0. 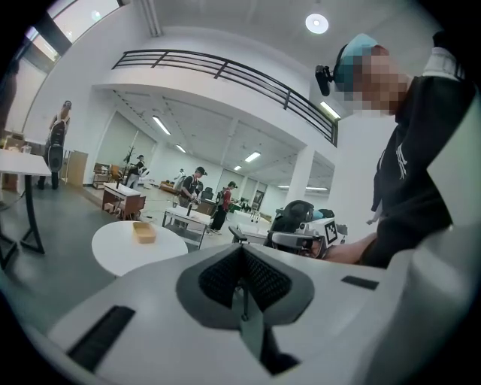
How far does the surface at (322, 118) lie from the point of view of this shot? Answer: 2.35 m.
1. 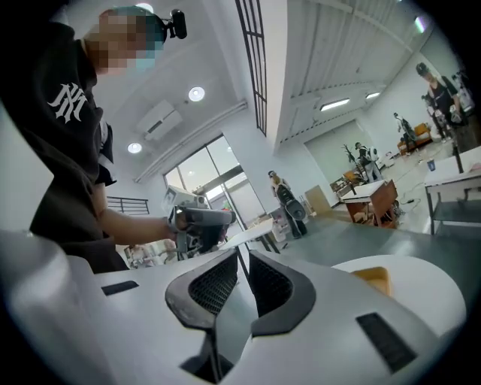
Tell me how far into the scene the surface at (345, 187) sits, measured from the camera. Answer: 3.20 m.
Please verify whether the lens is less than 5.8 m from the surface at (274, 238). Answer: Yes.
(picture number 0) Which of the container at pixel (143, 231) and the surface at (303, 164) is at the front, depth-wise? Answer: The container at pixel (143, 231).
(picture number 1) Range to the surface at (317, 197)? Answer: 3.41 m.
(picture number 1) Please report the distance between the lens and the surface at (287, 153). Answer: 3.84 m.
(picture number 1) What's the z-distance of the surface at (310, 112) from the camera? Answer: 2.54 m.
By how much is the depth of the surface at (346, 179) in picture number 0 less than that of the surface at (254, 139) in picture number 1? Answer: 2.26 m.
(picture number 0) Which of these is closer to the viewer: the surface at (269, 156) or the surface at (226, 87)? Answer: The surface at (226, 87).
